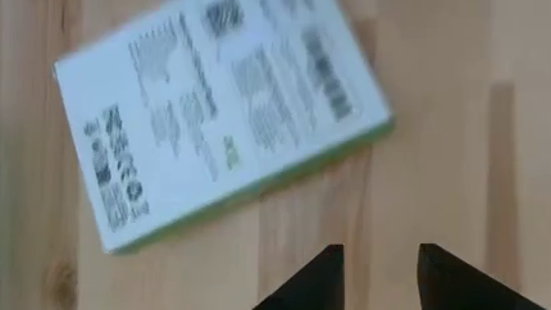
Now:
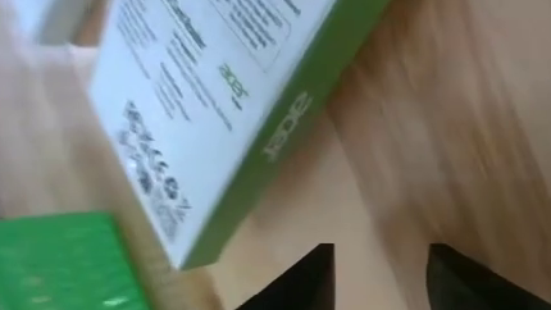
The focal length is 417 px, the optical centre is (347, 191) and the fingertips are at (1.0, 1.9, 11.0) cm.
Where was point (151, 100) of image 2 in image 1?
[143, 122]
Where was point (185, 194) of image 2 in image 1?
[148, 202]
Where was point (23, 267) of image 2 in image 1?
out of view
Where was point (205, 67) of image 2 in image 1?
[212, 130]
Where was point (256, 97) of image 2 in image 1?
[247, 171]
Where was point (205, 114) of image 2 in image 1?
[195, 159]
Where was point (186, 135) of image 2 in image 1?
[169, 165]
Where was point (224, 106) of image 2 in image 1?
[217, 163]
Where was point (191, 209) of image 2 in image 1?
[148, 215]
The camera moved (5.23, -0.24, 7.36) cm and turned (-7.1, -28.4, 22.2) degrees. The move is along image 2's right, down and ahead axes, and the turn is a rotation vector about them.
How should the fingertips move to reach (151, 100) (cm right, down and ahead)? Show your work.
Same point in image 1: (143, 122)
Lens distortion: small
Without the rotation = (143, 122) rotated by (7.1, 28.4, -22.2) degrees = (339, 116)
Disparity in x = 339 − 151 = 188 px
Pixels from centre = 339 − 347 = -8 px
Depth = (focal length × move right − pixels from centre × move ahead) / disparity = (417 × 5.23 − (-8) × 7.36) / 188 = (2180.91 − (-58.88)) / 188 = 2239.79 / 188 = 11.9 cm
Right of the camera = (x − centre x) × depth / focal length = (151 − 347) × 11.9 / 417 = -5.6 cm
Down from the camera = (y − centre y) × depth / focal length = (100 − 191) × 11.9 / 417 = -2.6 cm
Offset = (right, down, depth) − fingertips = (-5.6, -2.6, 11.9) − (1.0, 1.9, 11.0) = (-6.6, -4.5, 0.9) cm
Between the fingers? no
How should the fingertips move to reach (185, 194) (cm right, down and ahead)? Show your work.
Same point in image 1: (148, 202)
Lens distortion: small
Without the rotation = (148, 202) rotated by (7.1, 28.4, -22.2) degrees = (371, 181)
Disparity in x = 371 − 185 = 186 px
Pixels from centre = 371 − 347 = 24 px
Depth = (focal length × move right − pixels from centre × move ahead) / disparity = (417 × 5.23 − 24 × 7.36) / 186 = (2180.91 − 176.64) / 186 = 2004.27 / 186 = 10.8 cm
Right of the camera = (x − centre x) × depth / focal length = (185 − 347) × 10.8 / 417 = -4.2 cm
Down from the camera = (y − centre y) × depth / focal length = (194 − 191) × 10.8 / 417 = 0.1 cm
Offset = (right, down, depth) − fingertips = (-4.2, 0.1, 10.8) − (1.0, 1.9, 11.0) = (-5.2, -1.8, -0.2) cm
Between the fingers? no
